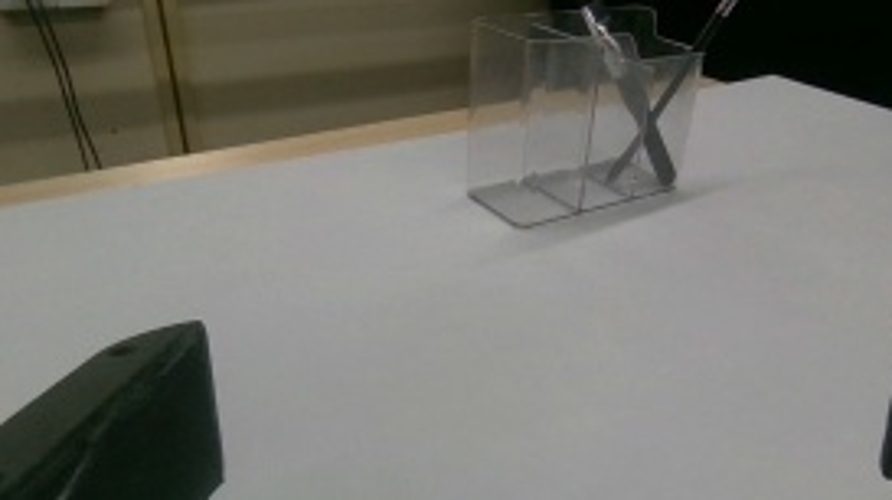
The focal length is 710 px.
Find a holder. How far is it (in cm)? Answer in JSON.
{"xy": [573, 142], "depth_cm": 37.9}
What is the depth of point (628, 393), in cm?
27.3
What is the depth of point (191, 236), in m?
0.365
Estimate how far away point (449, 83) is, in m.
1.761
